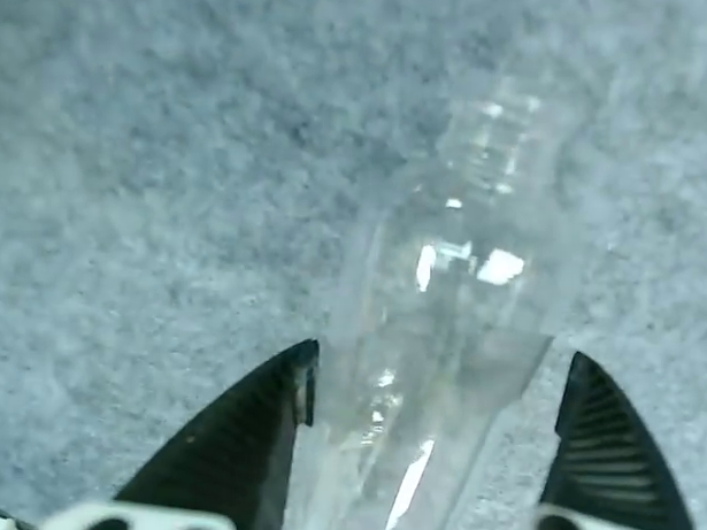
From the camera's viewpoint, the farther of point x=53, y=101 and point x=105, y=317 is point x=105, y=317.
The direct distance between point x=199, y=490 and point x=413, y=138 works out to seventy-four millimetres.
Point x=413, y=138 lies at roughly one hundred five millimetres from the camera.
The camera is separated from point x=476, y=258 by one hundred ten millimetres.
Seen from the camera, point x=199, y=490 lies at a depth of eighty-one millimetres.
